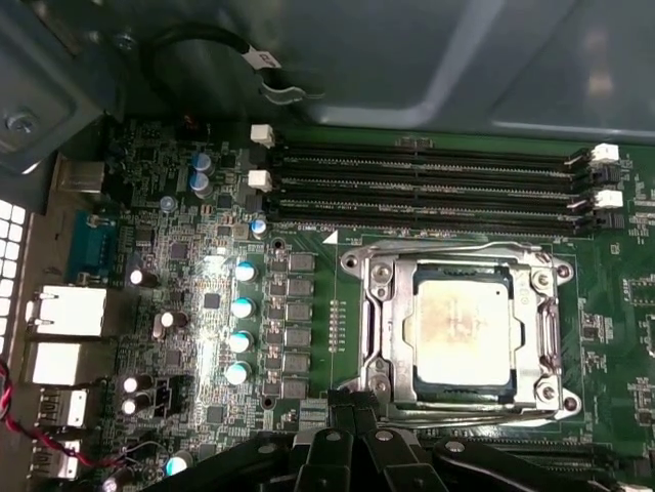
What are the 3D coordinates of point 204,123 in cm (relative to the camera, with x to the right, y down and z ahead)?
(-5.7, -5.9, 18.7)

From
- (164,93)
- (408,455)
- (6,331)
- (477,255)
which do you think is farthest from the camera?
(477,255)

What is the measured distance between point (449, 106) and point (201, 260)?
12.6 cm

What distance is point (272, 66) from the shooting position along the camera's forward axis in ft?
0.501

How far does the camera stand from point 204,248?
17.7 cm

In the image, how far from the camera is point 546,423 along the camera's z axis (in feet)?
0.547

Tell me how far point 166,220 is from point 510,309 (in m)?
0.153

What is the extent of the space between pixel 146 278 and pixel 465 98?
0.150m

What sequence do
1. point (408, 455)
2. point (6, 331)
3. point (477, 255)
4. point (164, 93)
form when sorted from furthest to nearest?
point (477, 255) → point (164, 93) → point (6, 331) → point (408, 455)

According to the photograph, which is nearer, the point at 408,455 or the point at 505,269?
the point at 408,455

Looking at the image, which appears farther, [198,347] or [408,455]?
[198,347]

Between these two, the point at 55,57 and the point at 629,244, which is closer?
the point at 55,57

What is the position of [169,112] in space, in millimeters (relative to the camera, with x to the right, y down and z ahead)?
(-71, -62, 179)

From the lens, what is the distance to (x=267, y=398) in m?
0.167

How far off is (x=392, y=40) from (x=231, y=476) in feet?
0.456

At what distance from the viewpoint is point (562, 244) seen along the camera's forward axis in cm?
18.1

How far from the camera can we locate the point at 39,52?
0.349 feet

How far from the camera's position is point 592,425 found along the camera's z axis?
168mm

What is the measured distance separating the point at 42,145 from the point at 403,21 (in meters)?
0.121

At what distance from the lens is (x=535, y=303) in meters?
0.170

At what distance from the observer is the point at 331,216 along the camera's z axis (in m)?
0.180

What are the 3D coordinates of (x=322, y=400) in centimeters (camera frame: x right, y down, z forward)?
(-0.2, 6.1, 16.7)
